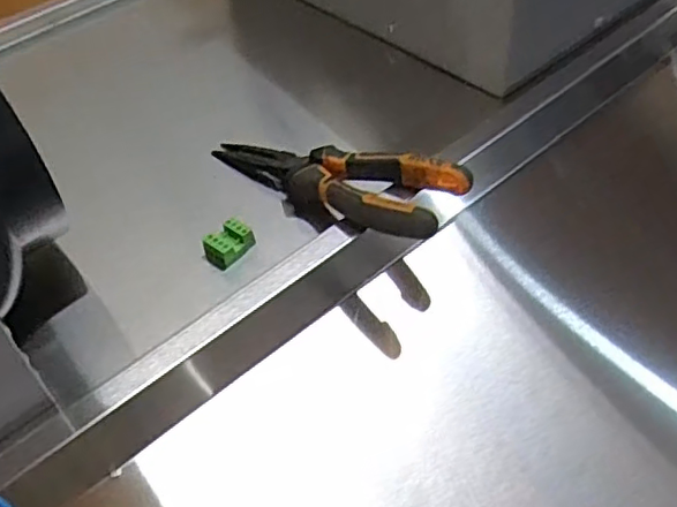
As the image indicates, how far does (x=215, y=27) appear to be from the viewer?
0.868m

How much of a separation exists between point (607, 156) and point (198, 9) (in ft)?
3.584

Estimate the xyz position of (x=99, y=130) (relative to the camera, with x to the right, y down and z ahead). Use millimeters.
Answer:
(-314, -161, 921)

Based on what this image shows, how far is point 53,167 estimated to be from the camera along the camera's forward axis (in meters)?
0.914

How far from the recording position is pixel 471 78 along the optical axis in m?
0.619

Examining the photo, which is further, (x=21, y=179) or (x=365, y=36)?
(x=365, y=36)

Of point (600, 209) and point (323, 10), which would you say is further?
point (600, 209)

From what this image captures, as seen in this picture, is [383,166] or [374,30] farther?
[374,30]

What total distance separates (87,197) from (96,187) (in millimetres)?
18

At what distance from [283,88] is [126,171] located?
0.251m

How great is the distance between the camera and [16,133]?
0.381 metres

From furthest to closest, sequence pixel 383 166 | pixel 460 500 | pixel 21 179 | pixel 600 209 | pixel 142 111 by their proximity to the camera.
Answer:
pixel 600 209
pixel 142 111
pixel 383 166
pixel 460 500
pixel 21 179

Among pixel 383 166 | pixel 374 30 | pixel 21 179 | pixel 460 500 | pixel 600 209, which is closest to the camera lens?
pixel 21 179

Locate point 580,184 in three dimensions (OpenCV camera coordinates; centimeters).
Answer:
(59.6, -16.9, 172.6)

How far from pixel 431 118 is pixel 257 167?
0.218 metres

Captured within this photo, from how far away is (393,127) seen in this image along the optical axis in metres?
0.711

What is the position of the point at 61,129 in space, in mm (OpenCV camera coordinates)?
(-359, -161, 911)

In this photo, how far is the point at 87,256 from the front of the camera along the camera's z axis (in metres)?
0.943

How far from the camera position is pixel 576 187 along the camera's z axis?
1716 mm

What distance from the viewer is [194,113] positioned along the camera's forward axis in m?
0.915

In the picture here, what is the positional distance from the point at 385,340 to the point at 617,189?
1224 millimetres

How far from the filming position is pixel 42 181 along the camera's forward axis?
1.306 feet

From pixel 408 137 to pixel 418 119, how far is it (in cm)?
2.3
